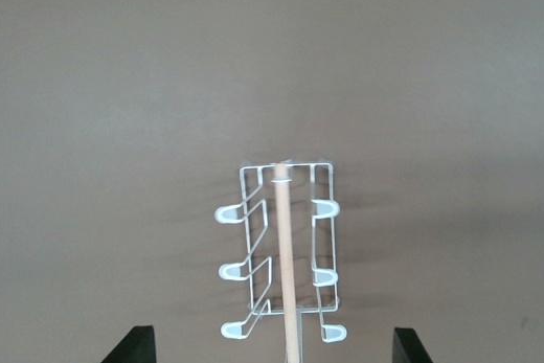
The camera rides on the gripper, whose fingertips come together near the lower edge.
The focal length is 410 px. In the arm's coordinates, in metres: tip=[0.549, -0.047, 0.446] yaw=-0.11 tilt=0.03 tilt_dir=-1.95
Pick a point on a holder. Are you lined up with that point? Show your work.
Holder: pixel (325, 277)
Where the gripper would land: (291, 227)
Gap right in the picture: about 0.037 m
Gap up in the picture: about -0.061 m
Picture right, in the arm's axes = (cos(yaw), sin(yaw)) = (cos(-0.11), sin(-0.11)) = (0.994, -0.110)
Picture up, in the arm's axes = (-sin(yaw), cos(yaw)) = (0.110, 0.994)
Move = gap right * picture right + gap up * picture up = 0.037 * (0.994, -0.110) + (-0.061) * (0.110, 0.994) = (0.030, -0.065) m
New position = tip + move = (0.549, -0.047) + (0.030, -0.065) = (0.579, -0.112) m
Distance to move = sqrt(0.030^2 + (-0.065)^2) = 0.072 m
Lined up (within 0.02 m)? 0.072 >= 0.02, so no
